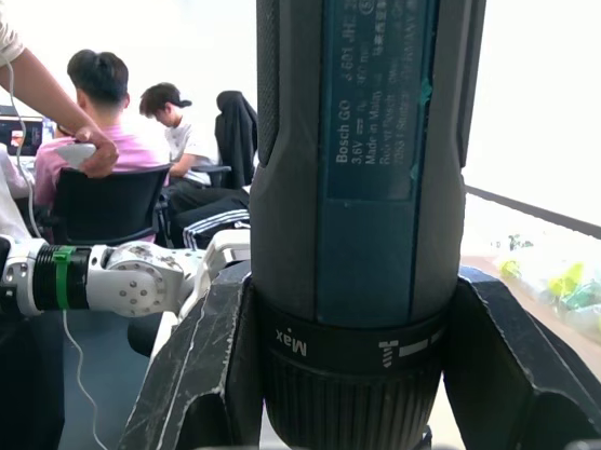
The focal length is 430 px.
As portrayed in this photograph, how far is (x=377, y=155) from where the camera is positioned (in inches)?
2.38

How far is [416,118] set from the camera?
0.059 m

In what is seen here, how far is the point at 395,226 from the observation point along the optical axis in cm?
6.3

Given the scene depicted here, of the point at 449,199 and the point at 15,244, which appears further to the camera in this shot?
the point at 15,244

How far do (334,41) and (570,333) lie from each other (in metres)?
0.573

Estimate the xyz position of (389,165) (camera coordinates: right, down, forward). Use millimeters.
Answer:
(13, -9, 61)

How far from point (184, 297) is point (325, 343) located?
359mm

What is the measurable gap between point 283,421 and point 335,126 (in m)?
0.060

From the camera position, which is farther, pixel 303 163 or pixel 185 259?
pixel 185 259

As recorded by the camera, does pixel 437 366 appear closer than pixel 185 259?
Yes

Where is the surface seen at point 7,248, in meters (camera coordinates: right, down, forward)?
(-0.271, 0.022, 0.398)

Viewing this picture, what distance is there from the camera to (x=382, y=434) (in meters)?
0.079

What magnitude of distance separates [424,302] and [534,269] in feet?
2.056

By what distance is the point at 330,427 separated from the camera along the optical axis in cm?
7.9

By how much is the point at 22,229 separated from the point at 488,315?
2.590ft

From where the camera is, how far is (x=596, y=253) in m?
0.601

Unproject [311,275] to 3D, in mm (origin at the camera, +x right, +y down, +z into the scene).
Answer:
(2, 8, 68)

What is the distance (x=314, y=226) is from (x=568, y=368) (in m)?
0.042

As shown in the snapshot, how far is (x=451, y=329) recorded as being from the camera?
0.260 feet

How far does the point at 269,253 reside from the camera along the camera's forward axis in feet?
0.234

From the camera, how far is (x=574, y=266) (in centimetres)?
56.6
